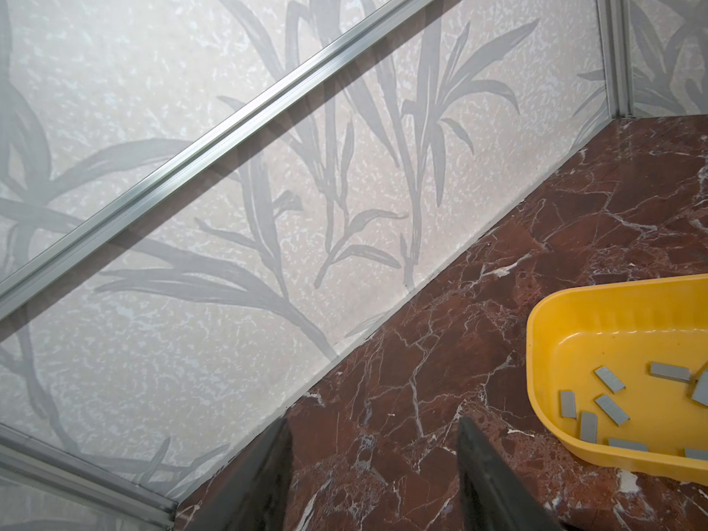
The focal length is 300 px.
Find the real distance, not the image one, between the spot at pixel (177, 486) and the spot at pixel (64, 344). Measure in cm.
Roughly 31.5 centimeters
Distance, the spot at pixel (275, 236) to the spot at pixel (554, 208)? Measure in cm.
Roughly 49.8 centimeters
Depth to the spot at pixel (177, 486), please. Measure in cm.
Roughly 57.4 centimeters
How far is the spot at pixel (306, 374) located from the spot at pixel (550, 234)? Measure in cm.
Roughly 50.4 centimeters
